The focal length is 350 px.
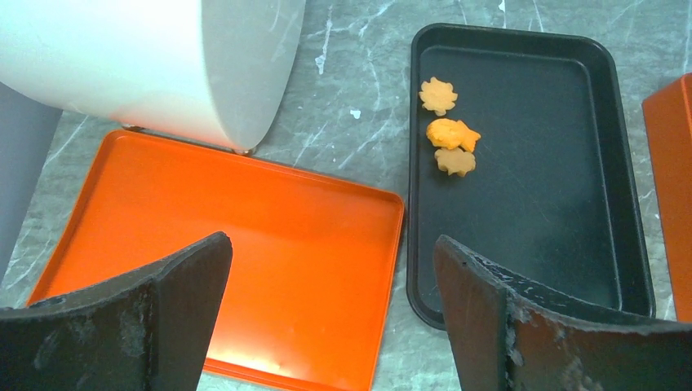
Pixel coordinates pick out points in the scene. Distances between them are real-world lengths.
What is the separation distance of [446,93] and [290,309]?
28.7 centimetres

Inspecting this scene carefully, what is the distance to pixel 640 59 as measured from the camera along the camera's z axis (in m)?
0.443

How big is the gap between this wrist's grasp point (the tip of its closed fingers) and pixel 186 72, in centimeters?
13.0

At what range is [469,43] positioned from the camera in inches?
16.85

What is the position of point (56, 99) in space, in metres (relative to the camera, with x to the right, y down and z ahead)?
(-0.211, -0.072, 0.255)

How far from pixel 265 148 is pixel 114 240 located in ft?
0.580

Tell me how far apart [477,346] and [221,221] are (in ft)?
1.010

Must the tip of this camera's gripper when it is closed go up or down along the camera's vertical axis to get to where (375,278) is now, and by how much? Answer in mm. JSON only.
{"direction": "down", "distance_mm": 63}

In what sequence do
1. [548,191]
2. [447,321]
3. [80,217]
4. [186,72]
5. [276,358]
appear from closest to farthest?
[447,321]
[186,72]
[276,358]
[80,217]
[548,191]

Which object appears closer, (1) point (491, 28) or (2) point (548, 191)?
(2) point (548, 191)

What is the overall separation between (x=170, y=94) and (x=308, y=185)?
181 millimetres

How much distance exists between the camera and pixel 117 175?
1.205 ft

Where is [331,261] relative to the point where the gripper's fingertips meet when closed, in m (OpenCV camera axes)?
(-0.007, 0.046, 0.203)

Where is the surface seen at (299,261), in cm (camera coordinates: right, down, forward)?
(-4.5, 6.4, 35.1)

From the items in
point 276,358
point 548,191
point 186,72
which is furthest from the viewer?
point 548,191

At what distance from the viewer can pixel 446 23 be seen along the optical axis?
41.6 cm

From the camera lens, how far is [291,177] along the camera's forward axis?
1.230 ft

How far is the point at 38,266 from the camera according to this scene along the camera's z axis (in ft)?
1.110

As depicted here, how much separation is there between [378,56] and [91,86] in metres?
0.303

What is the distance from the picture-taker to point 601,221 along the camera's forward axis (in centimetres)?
37.9

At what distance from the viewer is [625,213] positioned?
366mm

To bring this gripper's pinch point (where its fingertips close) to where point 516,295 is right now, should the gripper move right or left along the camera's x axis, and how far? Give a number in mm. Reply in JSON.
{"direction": "right", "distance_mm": 46}

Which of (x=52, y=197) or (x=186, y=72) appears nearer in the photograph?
(x=186, y=72)

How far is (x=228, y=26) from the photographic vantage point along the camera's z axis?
0.208 meters

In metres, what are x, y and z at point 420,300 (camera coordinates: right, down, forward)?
(0.074, 0.100, 0.345)

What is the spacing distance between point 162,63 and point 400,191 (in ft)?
0.832

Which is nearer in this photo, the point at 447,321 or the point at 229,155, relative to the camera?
the point at 447,321
